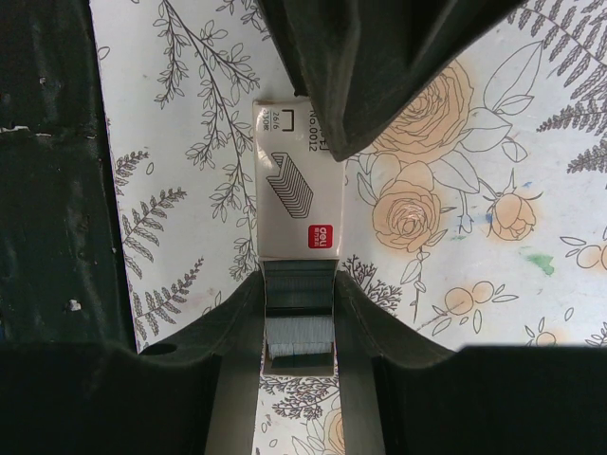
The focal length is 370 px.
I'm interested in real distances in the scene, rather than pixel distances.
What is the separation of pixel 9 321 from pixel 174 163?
0.11 metres

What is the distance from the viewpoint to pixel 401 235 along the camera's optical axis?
145 mm

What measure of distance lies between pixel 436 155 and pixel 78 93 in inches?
5.37

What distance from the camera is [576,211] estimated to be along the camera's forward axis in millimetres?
138

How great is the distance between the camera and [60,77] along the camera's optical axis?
13.9 cm

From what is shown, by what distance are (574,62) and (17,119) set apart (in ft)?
0.67

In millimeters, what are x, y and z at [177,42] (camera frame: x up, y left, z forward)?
(66, 44, 129)

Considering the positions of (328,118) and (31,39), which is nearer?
(328,118)

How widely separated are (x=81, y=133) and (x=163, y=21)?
2.13 inches

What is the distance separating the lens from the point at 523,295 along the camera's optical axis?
0.15m

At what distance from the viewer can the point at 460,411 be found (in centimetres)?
3.4

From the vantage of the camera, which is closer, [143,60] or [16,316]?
[143,60]

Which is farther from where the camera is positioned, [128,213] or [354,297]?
[128,213]

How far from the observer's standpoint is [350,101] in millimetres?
86

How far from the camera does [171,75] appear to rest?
13.3 centimetres

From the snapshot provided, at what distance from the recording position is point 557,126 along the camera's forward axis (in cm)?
13.0

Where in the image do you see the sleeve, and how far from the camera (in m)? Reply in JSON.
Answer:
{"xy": [289, 180], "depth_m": 0.125}

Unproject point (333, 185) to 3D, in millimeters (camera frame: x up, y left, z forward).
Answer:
(16, -10, 126)
